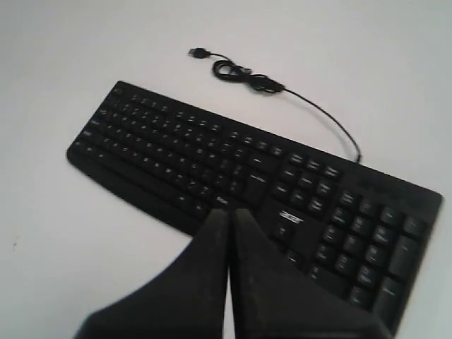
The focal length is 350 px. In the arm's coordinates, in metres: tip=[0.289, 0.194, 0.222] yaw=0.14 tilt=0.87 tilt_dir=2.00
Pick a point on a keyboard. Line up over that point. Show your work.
Keyboard: at (350, 224)
Going straight down, the gripper lands at: (303, 304)
Offset right in the picture ~ 0.051 m
Offset up in the picture ~ 0.066 m
Picture right, in the arm's axes = (cos(yaw), sin(yaw)) = (cos(0.14), sin(0.14)) = (0.990, 0.140)
Picture up, in the arm's axes = (-sin(yaw), cos(yaw)) = (-0.140, 0.990)
Move = offset right * picture right + offset up * picture up = 0.051 * (0.990, 0.140) + 0.066 * (-0.140, 0.990) = (0.041, 0.072) m
New position = tip + move = (0.289, 0.194) + (0.041, 0.072) = (0.330, 0.266) m
Length of the move = sqrt(0.041**2 + 0.072**2) = 0.083 m
Lined up before the move (within 0.02 m)? 0.083 >= 0.02, so no
